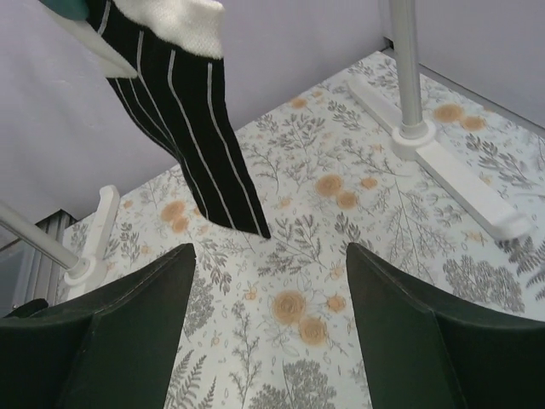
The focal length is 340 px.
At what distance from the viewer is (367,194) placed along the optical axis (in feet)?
1.440

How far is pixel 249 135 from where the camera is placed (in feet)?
2.022

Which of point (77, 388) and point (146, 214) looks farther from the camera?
point (146, 214)

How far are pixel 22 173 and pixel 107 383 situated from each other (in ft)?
2.241

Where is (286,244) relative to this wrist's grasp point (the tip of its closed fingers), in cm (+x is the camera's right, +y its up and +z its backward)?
(1.9, -2.8, -28.8)

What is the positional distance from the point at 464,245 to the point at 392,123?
20.7 centimetres

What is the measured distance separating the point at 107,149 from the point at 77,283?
10.01 inches

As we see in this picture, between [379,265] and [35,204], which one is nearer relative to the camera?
[379,265]

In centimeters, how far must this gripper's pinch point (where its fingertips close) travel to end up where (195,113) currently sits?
7.2

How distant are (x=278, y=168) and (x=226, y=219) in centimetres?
35.1

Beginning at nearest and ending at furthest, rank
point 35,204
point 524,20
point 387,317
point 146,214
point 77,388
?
point 77,388
point 387,317
point 524,20
point 146,214
point 35,204

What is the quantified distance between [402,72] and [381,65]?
264mm

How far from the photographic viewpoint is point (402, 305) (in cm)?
8.6

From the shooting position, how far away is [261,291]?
40.7 cm

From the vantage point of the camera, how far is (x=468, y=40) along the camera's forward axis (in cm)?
46.9

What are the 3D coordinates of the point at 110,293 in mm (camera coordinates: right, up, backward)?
(-43, -23, -88)

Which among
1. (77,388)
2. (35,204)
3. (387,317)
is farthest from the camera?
(35,204)

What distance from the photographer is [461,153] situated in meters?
0.426

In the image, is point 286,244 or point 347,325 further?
point 286,244

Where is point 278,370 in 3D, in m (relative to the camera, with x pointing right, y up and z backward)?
(0.005, -0.167, -0.343)

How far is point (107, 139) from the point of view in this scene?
60.7cm

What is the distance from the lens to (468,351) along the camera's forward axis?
0.187 ft

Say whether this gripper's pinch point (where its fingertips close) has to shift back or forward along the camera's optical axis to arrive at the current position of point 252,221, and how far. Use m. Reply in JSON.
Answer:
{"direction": "forward", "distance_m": 0.038}

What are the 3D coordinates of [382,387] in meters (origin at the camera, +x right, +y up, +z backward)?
(0.034, -0.055, -0.102)

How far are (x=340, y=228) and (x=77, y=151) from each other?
495 mm

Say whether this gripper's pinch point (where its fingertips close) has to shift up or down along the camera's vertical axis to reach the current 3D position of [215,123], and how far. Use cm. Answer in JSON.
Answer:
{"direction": "up", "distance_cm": 5.8}

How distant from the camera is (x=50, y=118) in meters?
0.557
